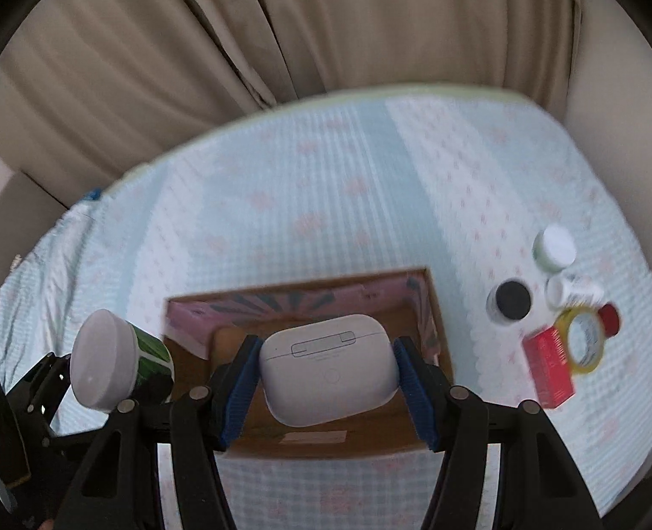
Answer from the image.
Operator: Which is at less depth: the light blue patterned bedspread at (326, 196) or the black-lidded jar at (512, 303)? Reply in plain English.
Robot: Weighing the light blue patterned bedspread at (326, 196) against the black-lidded jar at (512, 303) for camera distance, the nearer is the black-lidded jar.
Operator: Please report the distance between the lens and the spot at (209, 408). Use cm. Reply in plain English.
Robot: The camera is separated from the spot at (209, 408) by 7 centimetres.
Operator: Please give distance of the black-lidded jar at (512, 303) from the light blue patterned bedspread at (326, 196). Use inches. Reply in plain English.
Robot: The Euclidean distance from the black-lidded jar at (512, 303) to the light blue patterned bedspread at (326, 196) measures 12 inches.
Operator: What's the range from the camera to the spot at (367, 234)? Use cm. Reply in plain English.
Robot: The spot at (367, 234) has a depth from the camera of 37 centimetres.
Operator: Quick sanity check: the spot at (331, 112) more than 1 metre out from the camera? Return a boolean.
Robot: false
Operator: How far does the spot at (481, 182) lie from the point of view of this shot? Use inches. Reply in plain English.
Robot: The camera sees the spot at (481, 182) at a depth of 14 inches.
